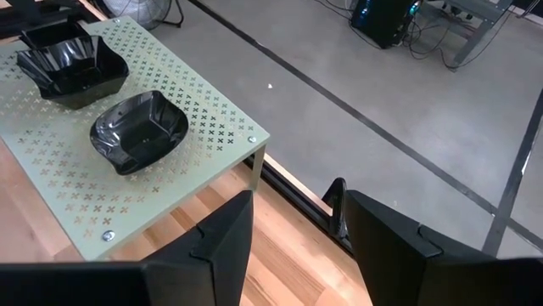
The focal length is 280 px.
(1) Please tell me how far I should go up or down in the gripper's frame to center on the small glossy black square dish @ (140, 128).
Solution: The up/down offset of the small glossy black square dish @ (140, 128) from the tool axis, in the tool frame, is 2.3 cm down.
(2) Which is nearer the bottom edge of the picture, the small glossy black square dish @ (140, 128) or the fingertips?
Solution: The fingertips are nearer the bottom of the picture than the small glossy black square dish @ (140, 128).
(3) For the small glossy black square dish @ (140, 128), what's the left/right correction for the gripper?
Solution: The off-center distance of the small glossy black square dish @ (140, 128) from the gripper centerline is 15.8 cm left.
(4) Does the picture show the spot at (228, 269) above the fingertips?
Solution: No.
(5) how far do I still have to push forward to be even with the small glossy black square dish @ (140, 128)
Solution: The axial distance from the jaws to the small glossy black square dish @ (140, 128) is 19.0 cm.
